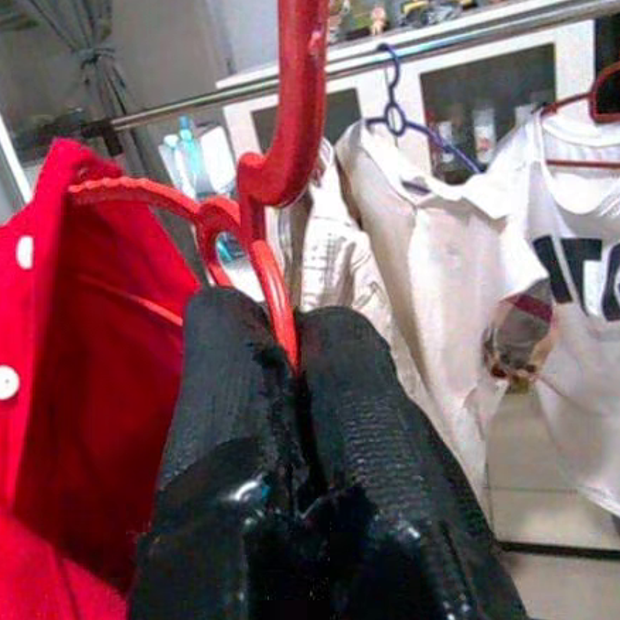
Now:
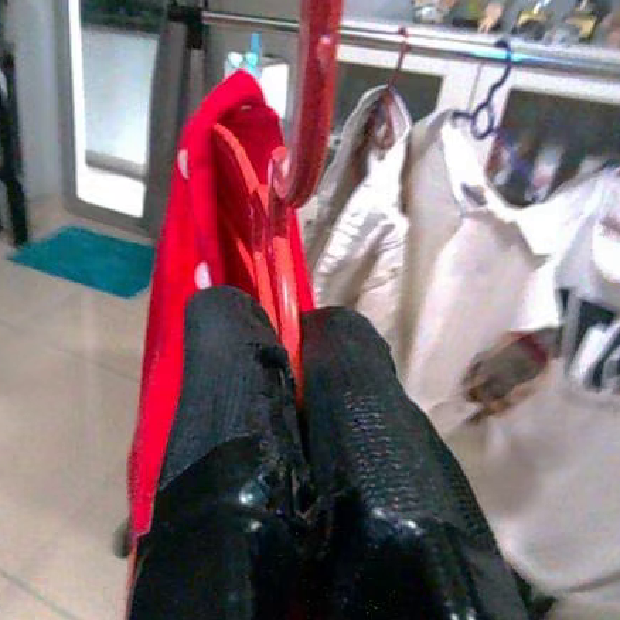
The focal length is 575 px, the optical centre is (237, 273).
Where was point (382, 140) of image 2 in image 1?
[317, 169]
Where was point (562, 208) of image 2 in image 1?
[504, 166]
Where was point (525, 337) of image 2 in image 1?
[522, 298]
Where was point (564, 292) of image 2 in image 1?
[543, 240]
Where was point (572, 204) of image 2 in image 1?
[513, 158]
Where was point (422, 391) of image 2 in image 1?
[449, 384]
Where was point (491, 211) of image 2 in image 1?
[439, 195]
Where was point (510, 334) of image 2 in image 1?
[506, 301]
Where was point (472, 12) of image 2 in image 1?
[359, 21]
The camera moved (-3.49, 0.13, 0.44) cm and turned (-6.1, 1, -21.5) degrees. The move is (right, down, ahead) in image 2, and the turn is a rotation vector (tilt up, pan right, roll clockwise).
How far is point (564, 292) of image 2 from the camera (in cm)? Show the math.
Match in image 1: (543, 240)
Lens distortion: small
With the camera's turn undone = (543, 240) rotated by (6.1, -1, 21.5) degrees = (533, 292)
Disparity in x = 533 - 564 = -31 px
Pixels from centre = 533 - 237 = 296 px
Depth = (focal length × move right - pixels from centre × move ahead) / disparity = (575 × (-3.49) - 296 × 0.44) / (-31) = (-2006.75 - 130.24) / (-31) = -2136.99 / (-31) = 68.9 cm
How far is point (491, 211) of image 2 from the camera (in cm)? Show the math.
Match in image 1: (439, 195)
Lens distortion: small
With the camera's turn undone = (439, 195) rotated by (6.1, -1, 21.5) degrees = (457, 213)
Disparity in x = 457 - 491 = -34 px
Pixels from centre = 457 - 237 = 220 px
Depth = (focal length × move right - pixels from centre × move ahead) / disparity = (575 × (-3.49) - 220 × 0.44) / (-34) = (-2006.75 - 96.8) / (-34) = -2103.55 / (-34) = 61.9 cm
